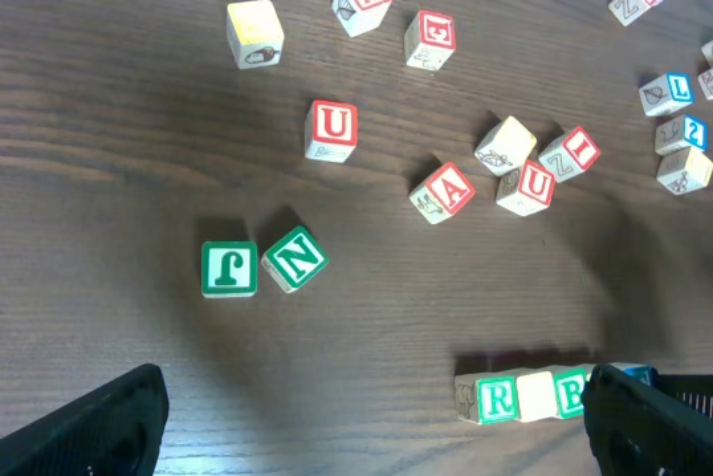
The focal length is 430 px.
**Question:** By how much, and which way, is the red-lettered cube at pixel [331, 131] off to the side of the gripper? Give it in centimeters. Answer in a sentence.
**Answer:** The side offset from the fingertips to the red-lettered cube at pixel [331, 131] works out to 2.6 cm left.

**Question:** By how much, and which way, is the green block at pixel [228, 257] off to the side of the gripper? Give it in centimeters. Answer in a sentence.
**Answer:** The side offset from the fingertips to the green block at pixel [228, 257] works out to 8.2 cm left.

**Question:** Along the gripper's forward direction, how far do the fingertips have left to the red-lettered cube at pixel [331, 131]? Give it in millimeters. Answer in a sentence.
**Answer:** Moving straight along its axis, the tool tip reaches the level of the red-lettered cube at pixel [331, 131] after 216 mm.

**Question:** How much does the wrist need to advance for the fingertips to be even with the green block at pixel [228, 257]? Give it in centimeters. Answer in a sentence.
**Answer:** Only counting the approach direction, the green block at pixel [228, 257] is forward of the fingertip plane by 14.7 cm.

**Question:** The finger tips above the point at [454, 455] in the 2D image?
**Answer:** Yes.

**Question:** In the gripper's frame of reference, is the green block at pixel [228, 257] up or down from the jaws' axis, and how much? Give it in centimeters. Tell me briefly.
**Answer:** You'd move 4.8 cm down.

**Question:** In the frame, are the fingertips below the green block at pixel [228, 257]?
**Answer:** Yes.

